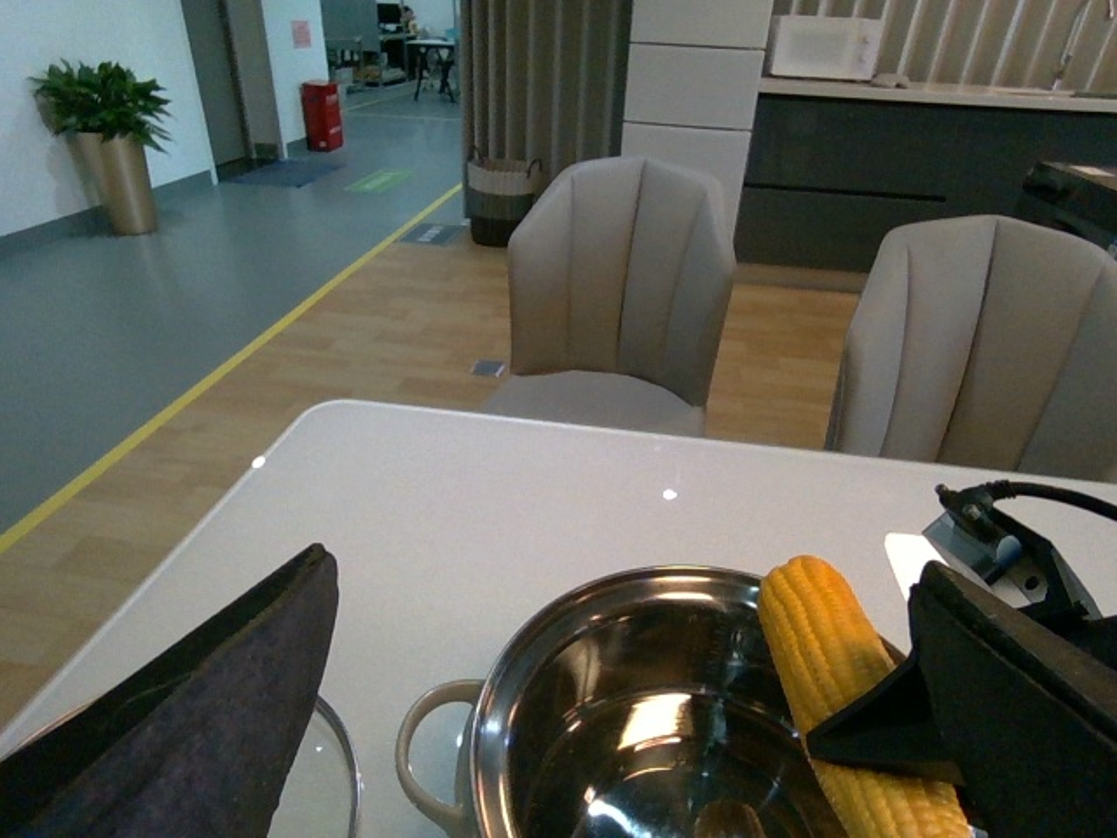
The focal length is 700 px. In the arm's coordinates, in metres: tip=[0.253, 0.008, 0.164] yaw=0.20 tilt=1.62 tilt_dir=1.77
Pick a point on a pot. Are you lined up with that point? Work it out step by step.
Pot: at (630, 714)
Going straight down, the gripper lands: below the image
Offset right in the image ≈ 0.045 m
Offset up in the image ≈ 0.210 m
Image right, in the arm's axes = (cos(yaw), sin(yaw)) = (cos(0.20), sin(0.20)) = (0.980, 0.199)
Image up, in the arm's axes = (-sin(yaw), cos(yaw)) = (-0.199, 0.980)
Move = offset right * image right + offset up * image up = 0.045 * (0.980, 0.199) + 0.210 * (-0.199, 0.980) = (0.002, 0.215) m
Target = tip + move = (0.253, 0.008) + (0.002, 0.215) = (0.255, 0.223) m
Length of the move = sqrt(0.002^2 + 0.215^2) = 0.215 m
Lined up (within 0.02 m)? 0.215 >= 0.02, so no
